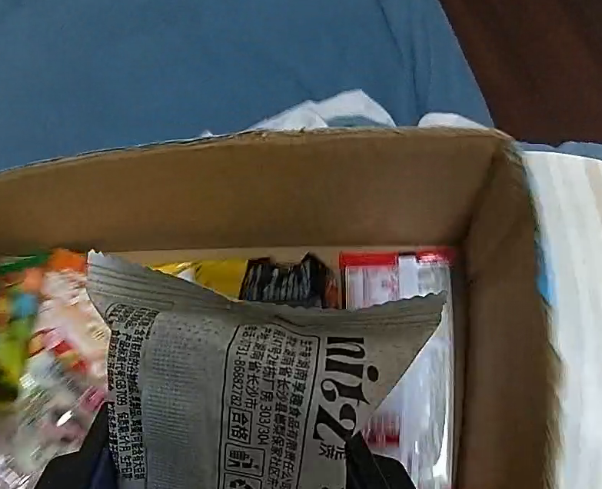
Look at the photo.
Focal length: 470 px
farther from camera: point (261,242) or point (227,175)?
Point (261,242).
Which is farther out, point (380,159) or point (101,31)?
Point (101,31).
Estimate the distance that separates point (101,31) and the grey printed snack pouch at (251,402). Round it.
1.04 m.
How far does point (380,159) sit from point (227,175)? Round it.
0.06 m.
Say the depth of the grey printed snack pouch at (251,402). Round it.
0.09 m.
Tell me whether point (255,330) is closer to the camera than point (128,231). Write 1 for yes and 0 for no.
1
Q: distance between point (255,330) and point (261,242)? Round it.
0.15 m.
how far away is point (275,428) from the camera in this shot
Round it.
0.09 m.
